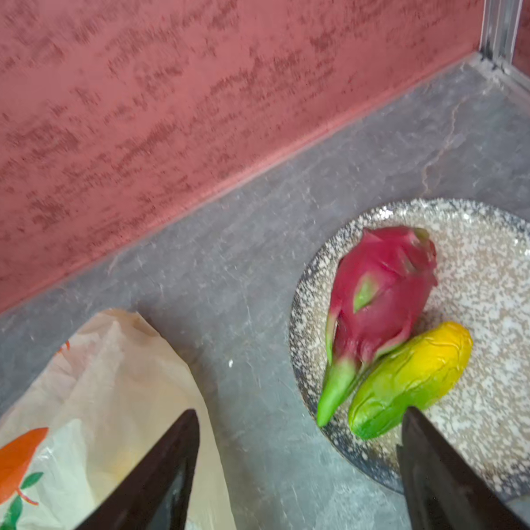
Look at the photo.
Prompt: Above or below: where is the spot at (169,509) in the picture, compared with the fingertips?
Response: In the picture, the spot at (169,509) is below the fingertips.

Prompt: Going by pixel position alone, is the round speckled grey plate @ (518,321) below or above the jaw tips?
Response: The round speckled grey plate @ (518,321) appears above the jaw tips in the shot.

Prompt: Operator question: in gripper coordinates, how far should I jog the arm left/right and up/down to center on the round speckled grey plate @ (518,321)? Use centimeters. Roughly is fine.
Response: Move 20 centimeters to the right and 8 centimeters down.

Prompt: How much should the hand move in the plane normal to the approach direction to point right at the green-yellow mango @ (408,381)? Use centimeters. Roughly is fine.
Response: To line the gripper up with the green-yellow mango @ (408,381) in its own frame, it should move 9 centimeters to the right and 10 centimeters down.

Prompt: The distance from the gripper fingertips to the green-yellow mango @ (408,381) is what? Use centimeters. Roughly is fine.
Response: I'd put it at 18 centimeters.

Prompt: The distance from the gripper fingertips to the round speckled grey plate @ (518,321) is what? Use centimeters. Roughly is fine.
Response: I'd put it at 27 centimeters.

